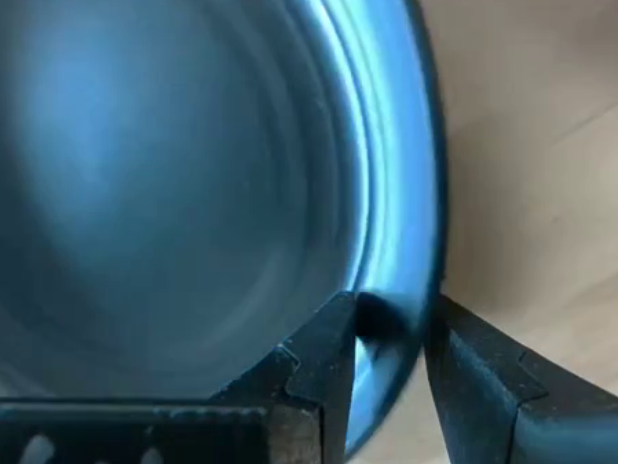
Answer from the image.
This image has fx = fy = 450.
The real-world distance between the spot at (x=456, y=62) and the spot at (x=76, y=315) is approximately 13.5 centimetres.
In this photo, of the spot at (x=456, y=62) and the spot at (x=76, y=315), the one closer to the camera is the spot at (x=456, y=62).
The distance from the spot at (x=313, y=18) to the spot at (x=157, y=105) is 4.7 centimetres.
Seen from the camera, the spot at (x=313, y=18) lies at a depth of 9.6 centimetres.
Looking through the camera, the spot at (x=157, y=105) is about 11.9 centimetres away.
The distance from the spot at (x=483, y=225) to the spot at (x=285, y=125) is 5.2 centimetres.
